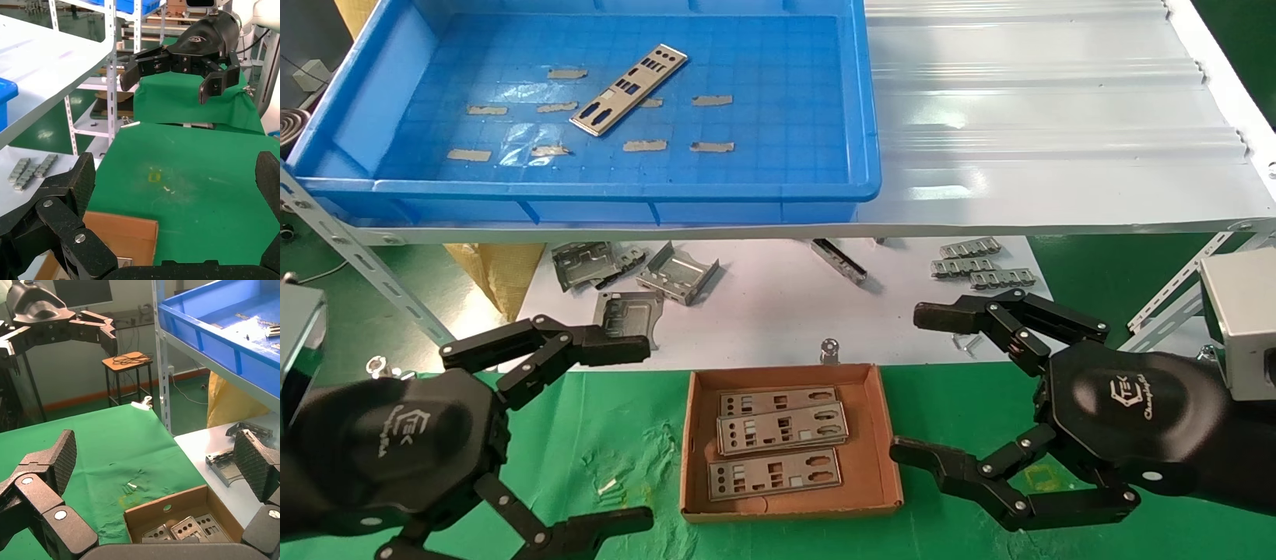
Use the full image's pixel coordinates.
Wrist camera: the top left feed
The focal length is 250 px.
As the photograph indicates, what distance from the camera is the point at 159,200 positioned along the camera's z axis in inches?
24.38

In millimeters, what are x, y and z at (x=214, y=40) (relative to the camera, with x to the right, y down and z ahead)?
(107, -142, 355)

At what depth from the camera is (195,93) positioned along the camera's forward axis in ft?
4.396

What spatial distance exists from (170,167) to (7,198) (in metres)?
0.500

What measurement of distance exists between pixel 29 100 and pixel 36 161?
1.803 ft

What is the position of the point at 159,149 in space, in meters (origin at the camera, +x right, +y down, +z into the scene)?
(0.063, 0.029, 0.801)

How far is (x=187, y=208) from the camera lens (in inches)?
23.53

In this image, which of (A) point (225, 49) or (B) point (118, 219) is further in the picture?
(B) point (118, 219)

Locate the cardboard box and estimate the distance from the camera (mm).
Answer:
[119, 232], 538 mm

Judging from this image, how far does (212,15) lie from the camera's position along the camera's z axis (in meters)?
0.402

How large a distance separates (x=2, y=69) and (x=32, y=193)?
1.370 ft

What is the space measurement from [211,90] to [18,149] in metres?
0.911

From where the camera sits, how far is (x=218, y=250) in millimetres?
504

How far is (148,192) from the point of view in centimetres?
64.2

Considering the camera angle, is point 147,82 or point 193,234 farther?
point 147,82

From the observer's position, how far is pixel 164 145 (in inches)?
32.02

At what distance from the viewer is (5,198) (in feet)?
2.571

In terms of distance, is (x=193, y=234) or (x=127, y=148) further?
(x=127, y=148)
